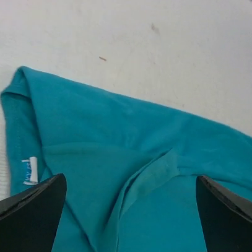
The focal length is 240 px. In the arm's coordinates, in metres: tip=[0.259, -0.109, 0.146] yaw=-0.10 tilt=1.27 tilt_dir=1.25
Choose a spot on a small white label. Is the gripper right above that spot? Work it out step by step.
Small white label: at (29, 170)
Spot straight below the gripper: (63, 199)
Offset right in the picture ~ -0.039 m
Offset up in the picture ~ 0.024 m
Picture right, in the arm's axes = (cos(yaw), sin(yaw)) = (cos(-0.10), sin(-0.10)) = (0.995, -0.100)
Picture up, in the arm's axes = (-sin(yaw), cos(yaw)) = (0.100, 0.995)
Move = offset right * picture right + offset up * picture up = -0.039 * (0.995, -0.100) + 0.024 * (0.100, 0.995) = (-0.036, 0.028) m
Target = tip + move = (0.259, -0.109) + (-0.036, 0.028) = (0.223, -0.081) m
Distance to move = sqrt((-0.036)**2 + 0.028**2) = 0.046 m
Lined up (within 0.02 m)? 0.046 >= 0.02, so no
